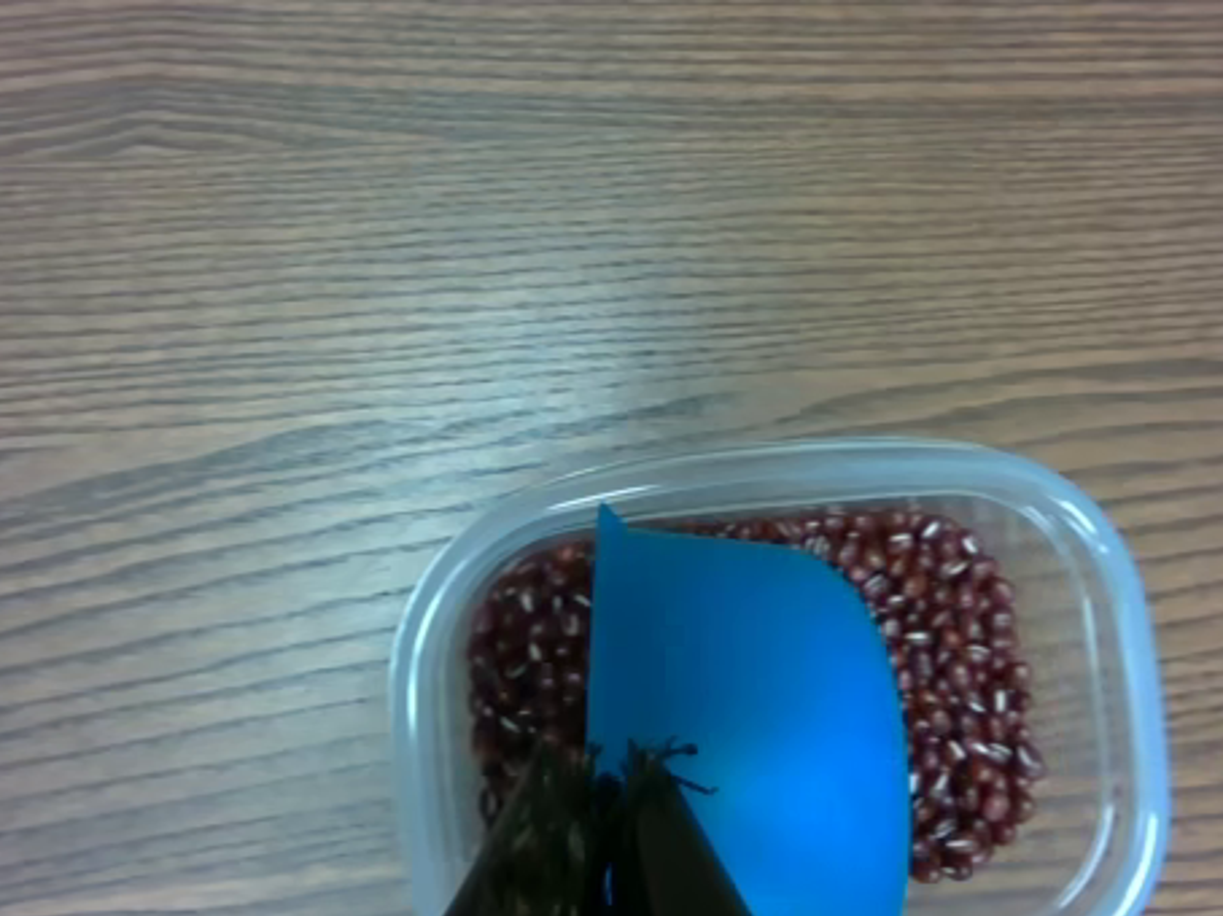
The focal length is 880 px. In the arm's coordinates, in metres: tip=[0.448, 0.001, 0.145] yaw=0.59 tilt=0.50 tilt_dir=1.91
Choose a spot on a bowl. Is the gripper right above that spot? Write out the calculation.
Bowl: pixel (1043, 911)
Going straight down, the gripper lands at: (559, 655)
Error right in the picture: about 0.104 m
Error up in the picture: about -0.053 m
Picture right, in the arm's axes = (cos(yaw), sin(yaw)) = (cos(0.59), sin(0.59)) = (0.831, 0.556)
Picture up, in the arm's axes = (-sin(yaw), cos(yaw)) = (-0.556, 0.831)
Move = error right * picture right + error up * picture up = 0.104 * (0.831, 0.556) + (-0.053) * (-0.556, 0.831) = (0.116, 0.014) m
New position = tip + move = (0.448, 0.001) + (0.116, 0.014) = (0.564, 0.015) m
Length of the move = sqrt(0.116^2 + 0.014^2) = 0.117 m
Lined up (within 0.02 m)? 0.117 >= 0.02, so no
